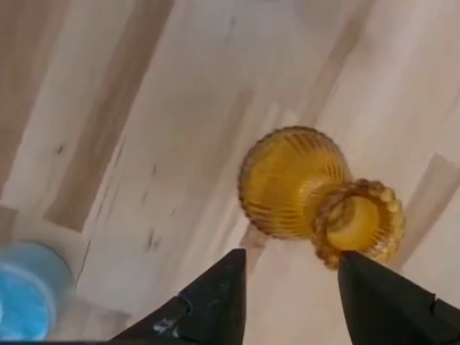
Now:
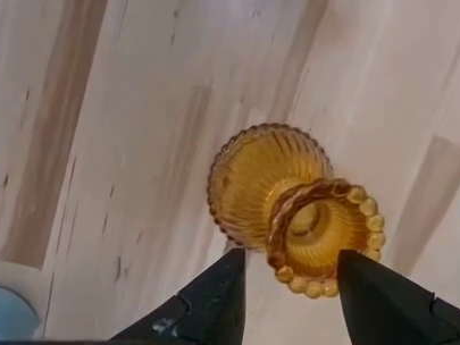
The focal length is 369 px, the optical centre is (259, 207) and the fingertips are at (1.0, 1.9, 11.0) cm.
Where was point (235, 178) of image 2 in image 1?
[267, 170]
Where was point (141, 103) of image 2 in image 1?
[191, 96]
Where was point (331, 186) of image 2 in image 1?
[368, 185]
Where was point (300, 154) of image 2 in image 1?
[325, 156]
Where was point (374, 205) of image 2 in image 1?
[399, 205]
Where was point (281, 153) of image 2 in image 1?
[309, 153]
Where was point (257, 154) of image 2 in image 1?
[288, 152]
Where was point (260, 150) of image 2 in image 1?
[292, 148]
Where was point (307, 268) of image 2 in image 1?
[337, 250]
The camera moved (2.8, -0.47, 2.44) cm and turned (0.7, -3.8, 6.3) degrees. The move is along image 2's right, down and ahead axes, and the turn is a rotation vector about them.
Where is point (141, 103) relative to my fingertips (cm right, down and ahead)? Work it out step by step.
In image 1: (191, 96)
Lens distortion: small
Corrected for the turn = (191, 96) rotated by (-0.7, 3.8, -6.3) degrees = (205, 109)
Parallax in x = 205 - 141 = 64 px
Pixels from centre = 205 - 259 = -54 px
Depth = (focal length * move right - pixels from centre * move ahead) / parallax = (369 * 2.8 - (-54) * 2.44) / 64 = (1033.2 - (-131.76)) / 64 = 1164.96 / 64 = 18.2 cm
Right of the camera = (x - centre x) * depth / focal length = (141 - 259) * 18.2 / 369 = -5.8 cm
Down from the camera = (y - centre y) * depth / focal length = (103 - 207) * 18.2 / 369 = -5.1 cm
Offset = (right, down, depth) - fingertips = (-5.8, -5.1, 18.2) - (1.0, 1.9, 11.0) = (-6.8, -7.0, 7.2) cm
Between the fingers? no
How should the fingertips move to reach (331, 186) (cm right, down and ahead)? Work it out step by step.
In image 1: (368, 185)
Lens distortion: small
Corrected for the turn = (368, 185) rotated by (-0.7, 3.8, -6.3) degrees = (392, 176)
Parallax in x = 392 - 331 = 61 px
Pixels from centre = 392 - 259 = 133 px
Depth = (focal length * move right - pixels from centre * move ahead) / parallax = (369 * 2.8 - 133 * 2.44) / 61 = (1033.2 - 324.52) / 61 = 708.68 / 61 = 11.6 cm
Right of the camera = (x - centre x) * depth / focal length = (331 - 259) * 11.6 / 369 = 2.3 cm
Down from the camera = (y - centre y) * depth / focal length = (186 - 207) * 11.6 / 369 = -0.7 cm
Offset = (right, down, depth) - fingertips = (2.3, -0.7, 11.6) - (1.0, 1.9, 11.0) = (1.3, -2.6, 0.6) cm
Between the fingers? no
